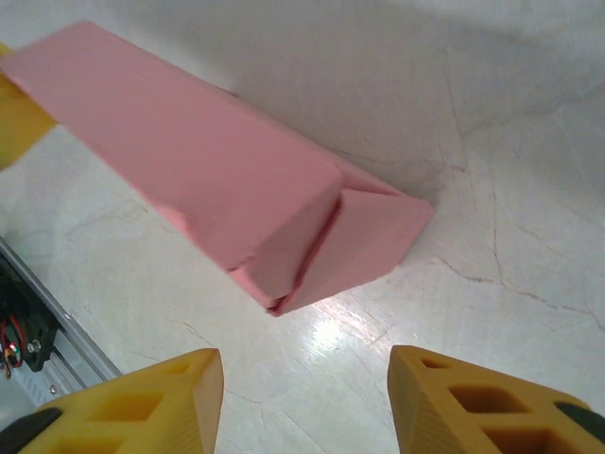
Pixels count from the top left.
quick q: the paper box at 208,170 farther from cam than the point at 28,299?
no
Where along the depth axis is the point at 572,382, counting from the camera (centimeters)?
16.4 cm or so.
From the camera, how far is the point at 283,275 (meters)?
It's about 0.101 m away.
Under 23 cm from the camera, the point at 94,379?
no
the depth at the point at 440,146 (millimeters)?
The point at 440,146 sits about 186 mm away.
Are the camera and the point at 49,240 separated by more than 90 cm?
no
